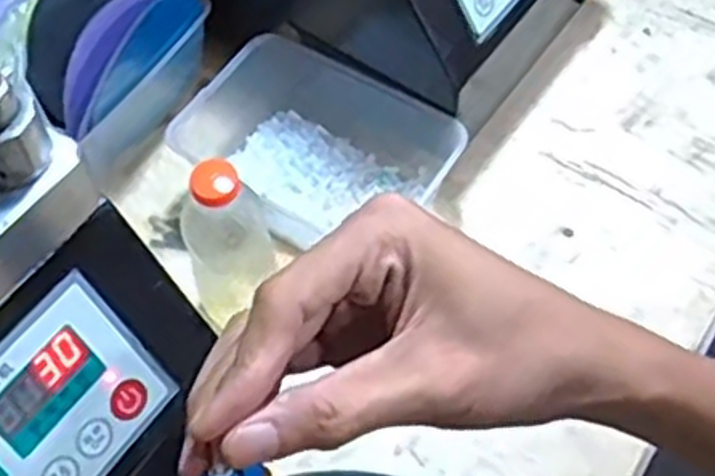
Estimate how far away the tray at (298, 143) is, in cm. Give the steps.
Opposite edges: (243, 48), (427, 203)
True size ≈ 16.7 cm
Size in pixels = √((427 - 243)² + (203 - 48)²) = 241 px
Focal length ≈ 950 px
Depth = focal length × true size / size in pixels = 950 × 16.7 / 241 = 65.8 cm
